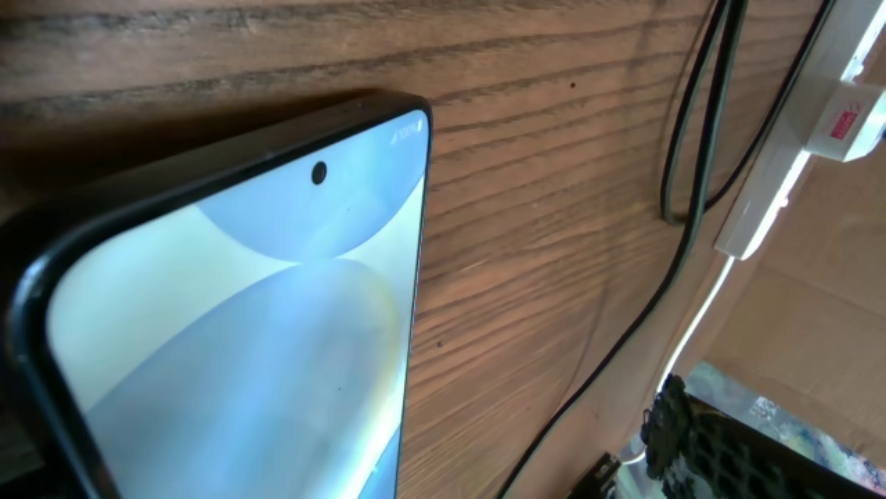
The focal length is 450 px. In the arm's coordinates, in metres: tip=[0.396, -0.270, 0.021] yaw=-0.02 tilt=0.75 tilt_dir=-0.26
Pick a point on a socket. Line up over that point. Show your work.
Socket: pixel (810, 126)
Spot straight below the gripper: (384, 355)
Gap right in the image ≈ 0.365 m
Gap up in the image ≈ -0.028 m (measured in the arm's xy plane; from this camera angle, the point appears above the landing spot)
Image right, in the arm's axes = (cos(yaw), sin(yaw)) = (cos(-0.02), sin(-0.02)) = (1.000, -0.020)
Image up, in the arm's axes = (-sin(yaw), cos(yaw)) = (0.020, 1.000)
Move = gap right · image right + gap up · image up = 0.365 · (1.000, -0.020) + (-0.028) · (0.020, 1.000) = (0.364, -0.035) m
New position = tip + move = (0.396, -0.270) + (0.364, -0.035) = (0.760, -0.305) m
Distance to move = √(0.364² + (-0.035)²) = 0.366 m
Lined up already (within 0.02 m)? 0.366 ≥ 0.02, so no
